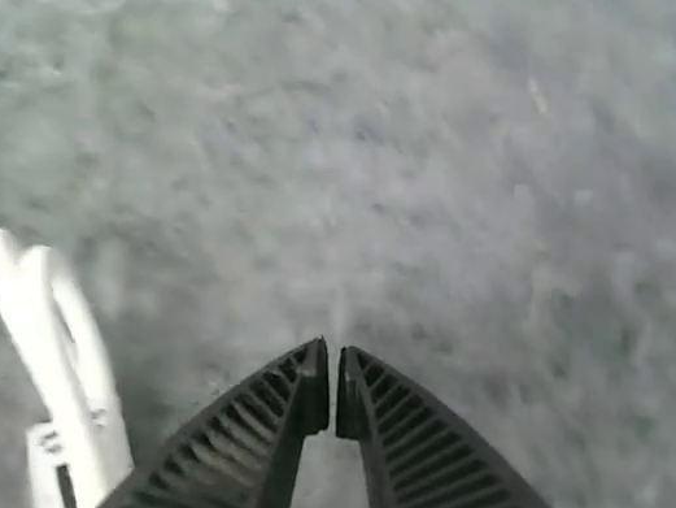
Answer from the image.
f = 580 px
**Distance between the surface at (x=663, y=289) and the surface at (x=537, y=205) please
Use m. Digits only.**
0.043

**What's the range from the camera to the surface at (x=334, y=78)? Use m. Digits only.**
0.191

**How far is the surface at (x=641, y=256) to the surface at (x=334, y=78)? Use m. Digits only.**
0.110

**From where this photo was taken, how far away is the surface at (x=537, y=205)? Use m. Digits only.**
0.174

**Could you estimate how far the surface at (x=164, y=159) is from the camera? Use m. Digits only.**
0.186

